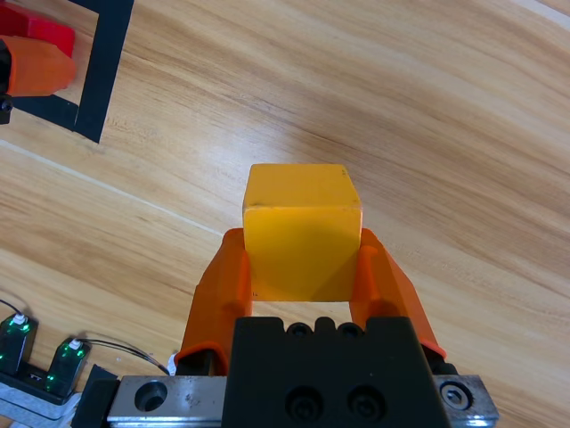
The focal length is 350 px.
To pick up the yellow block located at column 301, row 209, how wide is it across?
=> 40 mm
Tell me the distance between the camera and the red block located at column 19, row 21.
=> 193 mm
